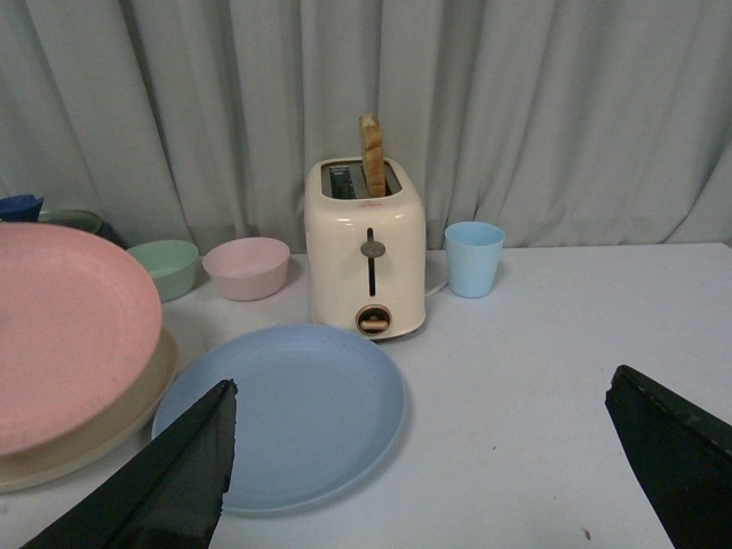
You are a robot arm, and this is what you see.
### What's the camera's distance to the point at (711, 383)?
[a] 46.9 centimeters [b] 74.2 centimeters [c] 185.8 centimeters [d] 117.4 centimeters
a

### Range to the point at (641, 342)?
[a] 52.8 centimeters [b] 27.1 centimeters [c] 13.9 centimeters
a

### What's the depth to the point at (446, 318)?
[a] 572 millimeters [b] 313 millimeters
a

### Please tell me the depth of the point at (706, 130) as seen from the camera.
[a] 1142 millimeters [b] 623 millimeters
b

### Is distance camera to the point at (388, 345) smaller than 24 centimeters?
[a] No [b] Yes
a

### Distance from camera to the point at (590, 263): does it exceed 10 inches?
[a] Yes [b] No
a

